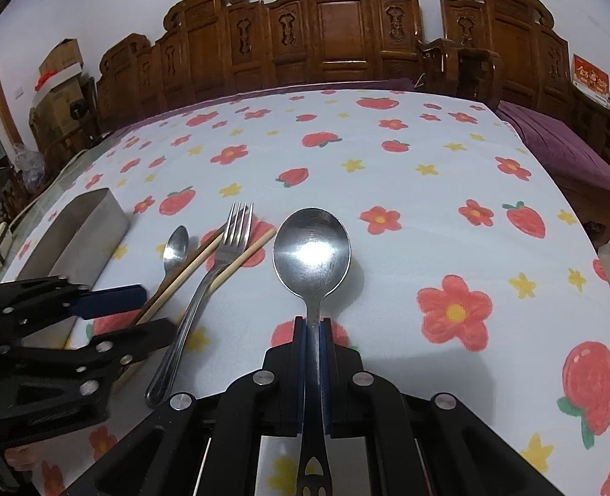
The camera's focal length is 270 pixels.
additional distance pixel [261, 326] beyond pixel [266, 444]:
5.2 cm
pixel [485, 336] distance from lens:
13.2 cm
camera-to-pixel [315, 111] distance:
42.4 cm
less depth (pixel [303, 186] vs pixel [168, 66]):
Pixel [303, 186]
